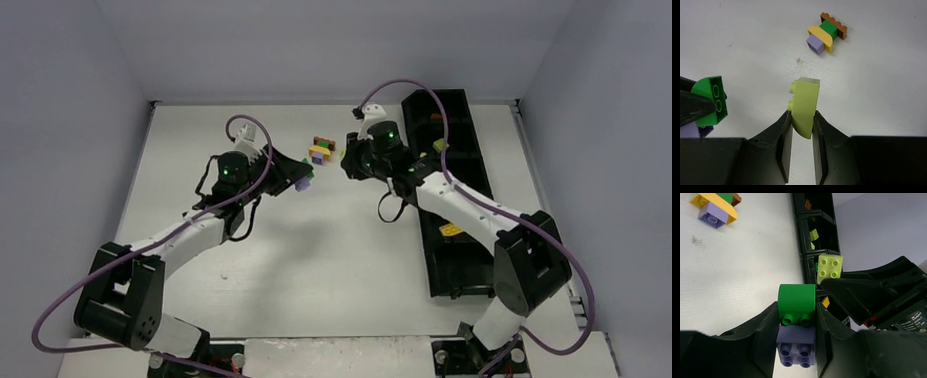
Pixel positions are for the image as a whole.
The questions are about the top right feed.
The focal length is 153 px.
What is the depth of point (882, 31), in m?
0.301
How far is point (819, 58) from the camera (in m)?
0.323
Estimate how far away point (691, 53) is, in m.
0.415
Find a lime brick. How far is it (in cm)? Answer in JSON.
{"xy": [804, 104], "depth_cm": 12.2}
